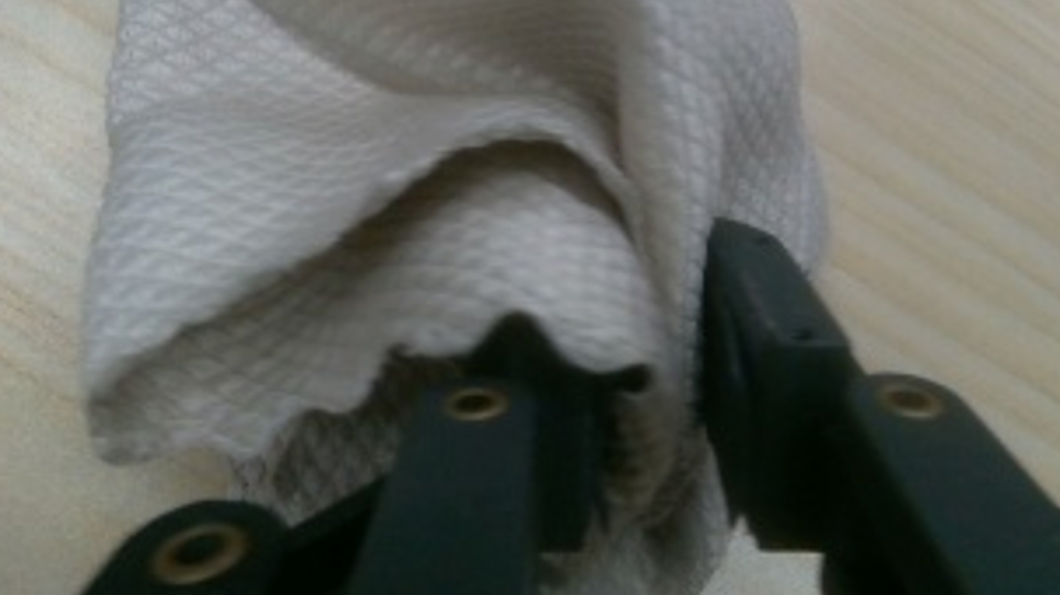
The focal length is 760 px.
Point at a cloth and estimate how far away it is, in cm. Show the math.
Location: (453, 78)
Endpoints: (114, 89), (699, 280)
Size in pixels = sqrt((699 - 114)^2 + (280 - 89)^2) = 615 px
Actual size: about 7.2 cm
Distance = focal length * actual size / size in pixels = 760 * 7.2 / 615 = 8.9 cm
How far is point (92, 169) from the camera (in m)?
0.111
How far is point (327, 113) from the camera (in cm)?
9.1
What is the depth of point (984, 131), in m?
0.157
